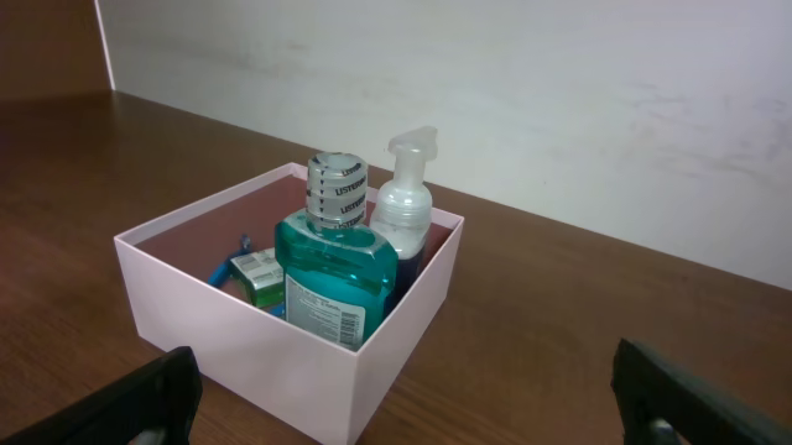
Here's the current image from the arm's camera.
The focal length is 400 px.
Measured from the fingertips, the teal bottle at x=334, y=278 is 5.3 inches away.
